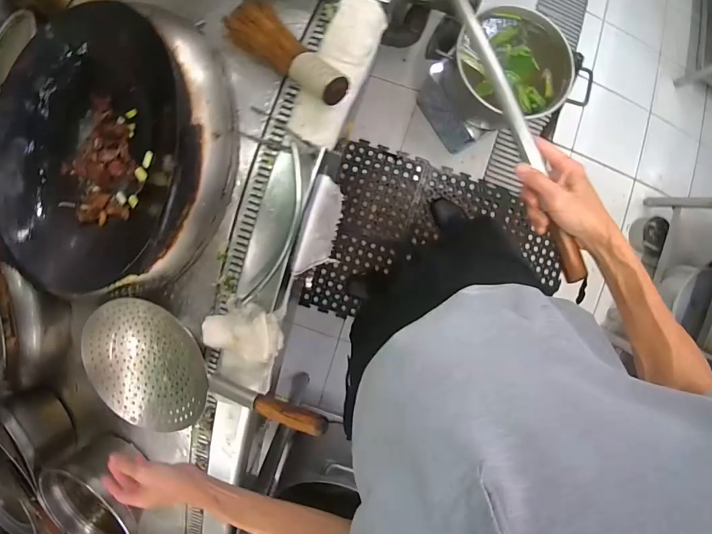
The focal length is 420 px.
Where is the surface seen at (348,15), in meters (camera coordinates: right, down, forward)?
(-0.024, -0.377, 0.546)

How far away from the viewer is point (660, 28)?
1146 mm

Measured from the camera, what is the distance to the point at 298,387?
1.377 meters

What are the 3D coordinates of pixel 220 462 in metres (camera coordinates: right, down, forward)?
(-0.260, 0.358, 0.676)

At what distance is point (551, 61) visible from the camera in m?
0.759

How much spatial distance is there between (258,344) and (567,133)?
4.162 feet

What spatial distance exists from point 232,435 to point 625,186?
147.2 cm

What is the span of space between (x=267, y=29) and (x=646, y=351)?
2.195 feet

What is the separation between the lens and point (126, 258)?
59.4cm

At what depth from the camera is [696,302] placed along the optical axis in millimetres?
1018

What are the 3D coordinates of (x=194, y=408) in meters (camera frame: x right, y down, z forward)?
(-0.293, 0.251, 0.667)

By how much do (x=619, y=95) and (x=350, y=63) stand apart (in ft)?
4.081

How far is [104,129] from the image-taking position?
578 millimetres

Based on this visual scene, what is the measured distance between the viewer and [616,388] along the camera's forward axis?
0.795ft

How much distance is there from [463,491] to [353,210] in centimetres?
120.4

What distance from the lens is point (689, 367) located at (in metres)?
0.303

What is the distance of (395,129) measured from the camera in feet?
4.295
